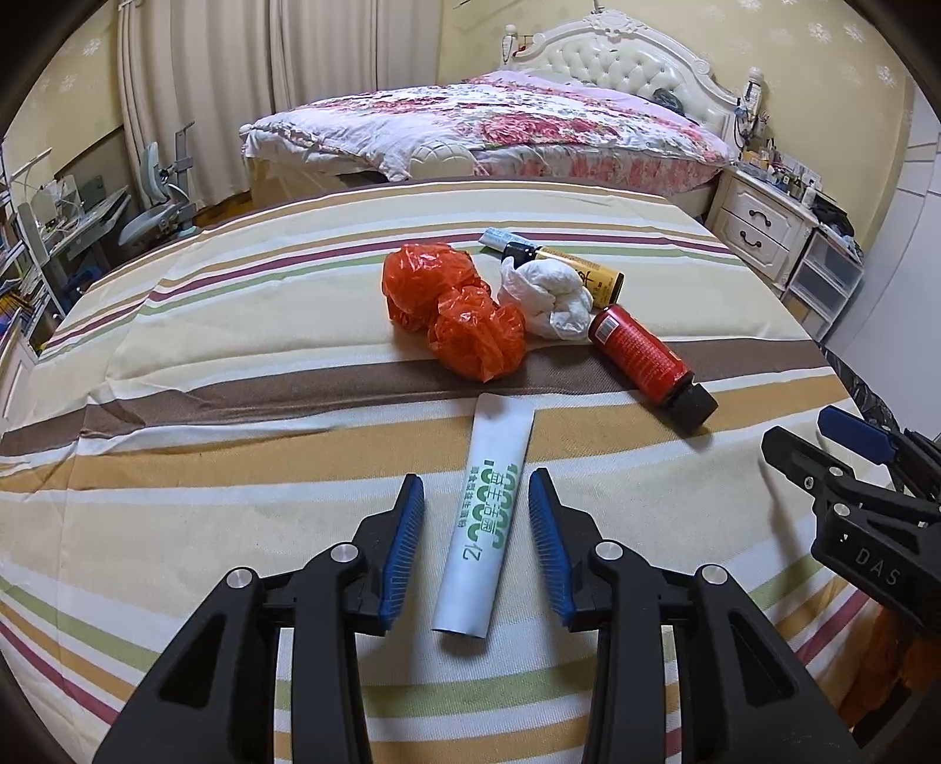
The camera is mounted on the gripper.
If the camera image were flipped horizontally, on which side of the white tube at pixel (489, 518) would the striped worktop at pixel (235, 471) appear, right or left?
right
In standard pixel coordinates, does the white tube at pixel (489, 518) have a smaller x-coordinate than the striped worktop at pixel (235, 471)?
no
